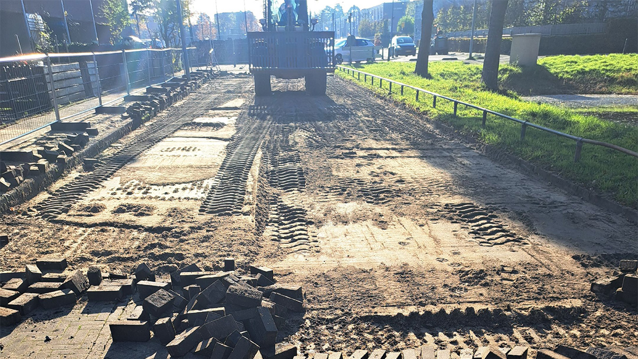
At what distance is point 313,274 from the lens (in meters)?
4.65

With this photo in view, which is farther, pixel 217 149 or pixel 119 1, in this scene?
pixel 119 1

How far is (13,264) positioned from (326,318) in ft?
12.0

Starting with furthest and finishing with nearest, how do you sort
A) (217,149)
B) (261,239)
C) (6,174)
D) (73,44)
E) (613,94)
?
(73,44)
(613,94)
(217,149)
(6,174)
(261,239)

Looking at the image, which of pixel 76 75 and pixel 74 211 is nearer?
pixel 74 211

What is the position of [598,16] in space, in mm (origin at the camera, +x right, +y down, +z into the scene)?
(20932, -12166, 32438)

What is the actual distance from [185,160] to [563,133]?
7288 millimetres

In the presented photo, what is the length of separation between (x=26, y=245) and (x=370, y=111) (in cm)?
1068

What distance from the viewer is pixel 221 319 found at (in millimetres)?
3516

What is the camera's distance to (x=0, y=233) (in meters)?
5.61

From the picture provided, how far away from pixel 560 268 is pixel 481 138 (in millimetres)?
5497

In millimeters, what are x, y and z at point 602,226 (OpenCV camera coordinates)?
(3737, 616, 5715)

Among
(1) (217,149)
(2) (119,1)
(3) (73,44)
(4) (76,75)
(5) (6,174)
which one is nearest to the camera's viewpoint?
(5) (6,174)

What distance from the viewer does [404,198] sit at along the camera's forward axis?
22.0 ft

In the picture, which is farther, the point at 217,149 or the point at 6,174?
the point at 217,149

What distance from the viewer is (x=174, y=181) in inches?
296

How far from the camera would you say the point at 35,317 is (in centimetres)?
394

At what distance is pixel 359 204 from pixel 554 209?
2.80 meters

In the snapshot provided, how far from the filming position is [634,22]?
26.5 m

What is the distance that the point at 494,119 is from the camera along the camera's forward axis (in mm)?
11336

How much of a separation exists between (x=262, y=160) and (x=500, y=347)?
603 centimetres

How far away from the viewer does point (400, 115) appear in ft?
44.0

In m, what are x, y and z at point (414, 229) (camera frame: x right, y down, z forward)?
(1.25, 0.65, 5.66)
